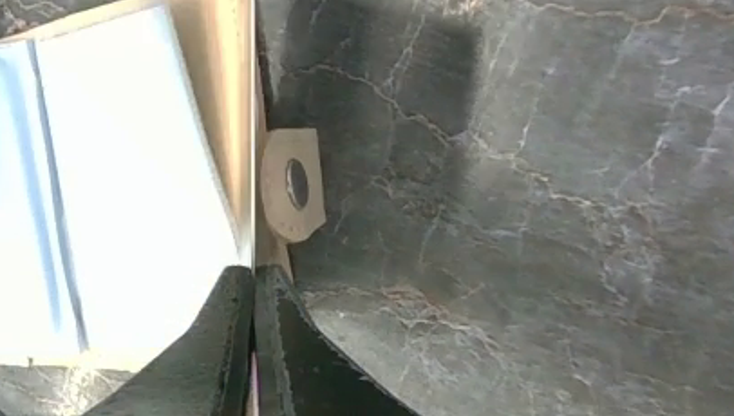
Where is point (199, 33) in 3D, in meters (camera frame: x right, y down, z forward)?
(-0.043, -0.044, 0.194)

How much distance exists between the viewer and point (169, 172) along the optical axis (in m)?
0.202

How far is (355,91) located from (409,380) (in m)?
0.069

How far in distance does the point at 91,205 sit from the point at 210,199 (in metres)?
0.041

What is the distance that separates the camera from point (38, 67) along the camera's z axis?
0.217 m

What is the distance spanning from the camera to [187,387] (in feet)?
0.276

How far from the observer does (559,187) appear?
0.544ft

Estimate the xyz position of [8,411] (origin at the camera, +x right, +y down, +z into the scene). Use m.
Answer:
(-0.124, 0.071, 0.257)

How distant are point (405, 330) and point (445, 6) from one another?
7.4 centimetres

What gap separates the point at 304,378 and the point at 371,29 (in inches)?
4.22

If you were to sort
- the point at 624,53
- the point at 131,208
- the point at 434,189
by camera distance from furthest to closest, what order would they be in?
the point at 131,208, the point at 434,189, the point at 624,53

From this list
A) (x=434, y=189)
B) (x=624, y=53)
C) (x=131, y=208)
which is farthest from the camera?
(x=131, y=208)

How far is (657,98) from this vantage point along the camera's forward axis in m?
0.155

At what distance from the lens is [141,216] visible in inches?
8.14

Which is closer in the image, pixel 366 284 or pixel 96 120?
pixel 366 284

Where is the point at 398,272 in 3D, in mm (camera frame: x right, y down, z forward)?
(7, 15, 184)

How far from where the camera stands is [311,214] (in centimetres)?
18.8

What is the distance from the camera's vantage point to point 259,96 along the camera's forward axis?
188 millimetres

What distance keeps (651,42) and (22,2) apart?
0.575ft

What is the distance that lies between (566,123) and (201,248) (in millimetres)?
95

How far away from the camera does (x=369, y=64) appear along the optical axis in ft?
0.589

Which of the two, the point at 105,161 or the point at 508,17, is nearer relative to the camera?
the point at 508,17

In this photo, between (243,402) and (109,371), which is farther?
(109,371)
